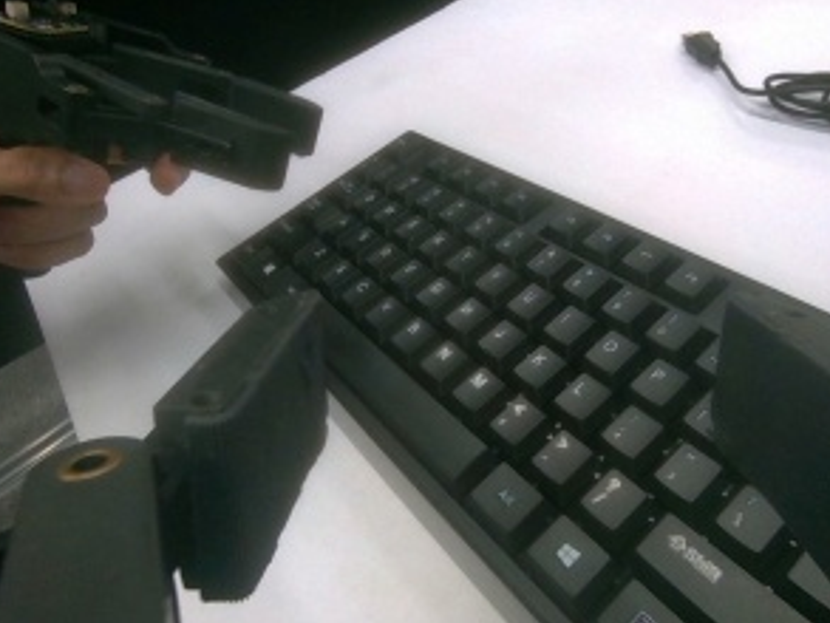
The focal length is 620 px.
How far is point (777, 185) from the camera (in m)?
0.270
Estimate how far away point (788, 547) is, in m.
0.147
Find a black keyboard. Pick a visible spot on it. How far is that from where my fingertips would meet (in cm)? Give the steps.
Where the fingertips would meet: pixel (512, 325), depth ≈ 11.2 cm
Black keyboard: pixel (525, 321), depth ≈ 21.9 cm
Ahead = object depth − fingertip depth = 21.9 − 11.2 = 10.7 cm
Right of the fingertips ≈ 1.3 cm
Down from the fingertips ≈ 0.5 cm
Straight-line distance = √(ahead² + right² + down²) = √(10.7² + 1.3² + 0.5²) = 10.8 cm
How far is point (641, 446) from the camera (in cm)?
17.3
